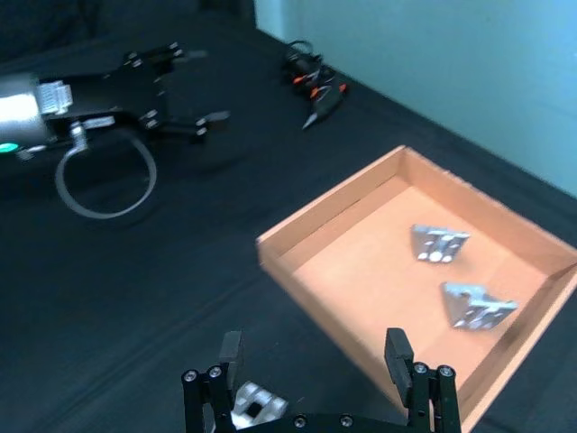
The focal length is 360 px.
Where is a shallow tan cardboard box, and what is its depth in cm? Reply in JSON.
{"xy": [341, 256], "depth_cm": 34.0}
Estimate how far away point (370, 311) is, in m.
0.303
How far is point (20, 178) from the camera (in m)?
0.403
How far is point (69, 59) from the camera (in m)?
0.587
